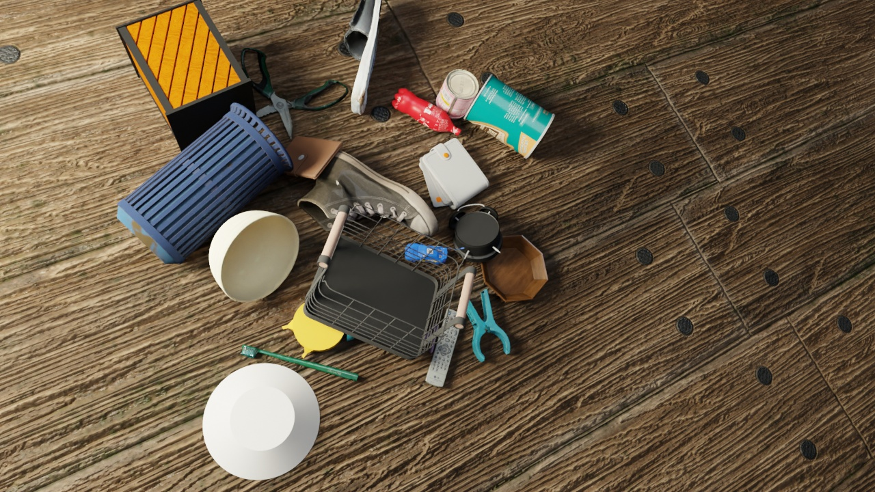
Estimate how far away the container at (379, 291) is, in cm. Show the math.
Edge pixels: (318, 256), (464, 316)
Physical span across the line of sight ≈ 24.9 cm
Span in the image = sqrt((464 - 318)^2 + (316 - 256)^2) = 158 px
Focal length ≈ 630 px
Distance from the camera = focal length * physical span / span in the image = 630 * 24.9 / 158 = 99.3 cm
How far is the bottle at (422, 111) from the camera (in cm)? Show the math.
Edge pixels: (394, 95), (461, 132)
Physical span across the line of sight ≈ 14.6 cm
Span in the image = sqrt((461 - 394)^2 + (132 - 95)^2) = 77 px
Distance from the camera = focal length * physical span / span in the image = 630 * 14.6 / 77 = 119.5 cm
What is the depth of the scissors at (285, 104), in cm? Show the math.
Edge pixels: (241, 52), (347, 94)
Physical span across the line of sight ≈ 21.3 cm
Span in the image = sqrt((347 - 241)^2 + (94 - 52)^2) = 114 px
Distance from the camera = focal length * physical span / span in the image = 630 * 21.3 / 114 = 117.7 cm
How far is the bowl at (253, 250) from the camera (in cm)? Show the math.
Edge pixels: (252, 210), (252, 301)
Physical span across the line of sight ≈ 14.5 cm
Span in the image = 301 - 210 = 91 px
Distance from the camera = focal length * physical span / span in the image = 630 * 14.5 / 91 = 100.4 cm
